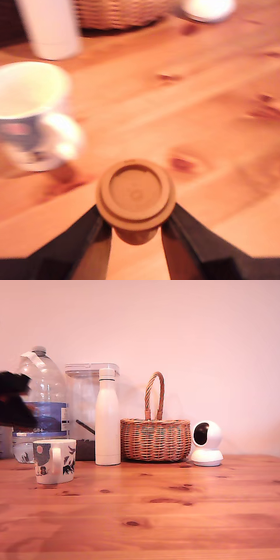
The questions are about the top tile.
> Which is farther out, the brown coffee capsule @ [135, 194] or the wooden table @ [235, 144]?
wooden table
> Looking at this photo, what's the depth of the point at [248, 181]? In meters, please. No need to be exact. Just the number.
0.27
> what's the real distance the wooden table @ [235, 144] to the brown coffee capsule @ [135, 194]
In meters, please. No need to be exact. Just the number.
0.22
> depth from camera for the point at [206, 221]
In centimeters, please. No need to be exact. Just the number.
25
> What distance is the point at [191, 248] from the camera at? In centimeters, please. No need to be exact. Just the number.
8
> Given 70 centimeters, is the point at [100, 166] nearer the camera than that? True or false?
True
